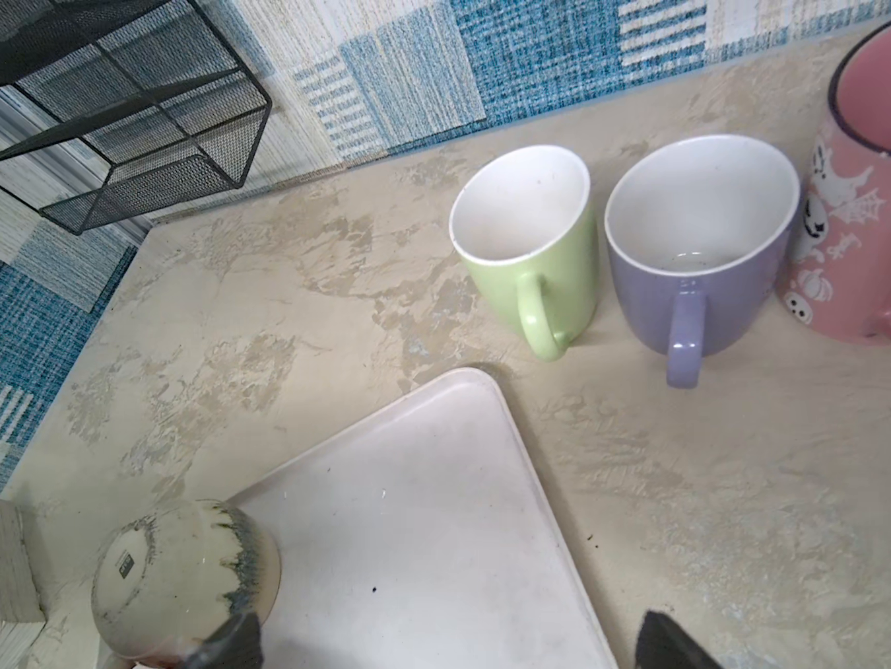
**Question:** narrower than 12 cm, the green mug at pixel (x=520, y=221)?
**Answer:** Yep

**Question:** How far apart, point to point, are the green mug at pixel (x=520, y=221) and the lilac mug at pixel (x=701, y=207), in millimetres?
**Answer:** 109 mm

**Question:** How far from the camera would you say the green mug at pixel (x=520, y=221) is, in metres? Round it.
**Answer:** 0.30 m

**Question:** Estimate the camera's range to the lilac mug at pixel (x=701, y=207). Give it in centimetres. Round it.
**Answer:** 27 cm

